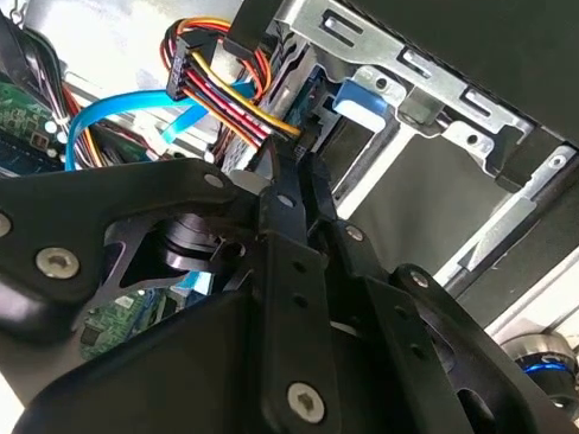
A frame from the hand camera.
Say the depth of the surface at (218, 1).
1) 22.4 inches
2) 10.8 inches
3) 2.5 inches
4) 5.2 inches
2)

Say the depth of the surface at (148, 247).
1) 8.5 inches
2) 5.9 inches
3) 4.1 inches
3)

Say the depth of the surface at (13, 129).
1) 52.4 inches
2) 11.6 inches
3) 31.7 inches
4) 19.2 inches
2)

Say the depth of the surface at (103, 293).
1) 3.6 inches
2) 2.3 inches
1)

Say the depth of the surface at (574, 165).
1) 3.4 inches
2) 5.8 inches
2)

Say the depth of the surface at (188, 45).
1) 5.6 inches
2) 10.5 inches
1)

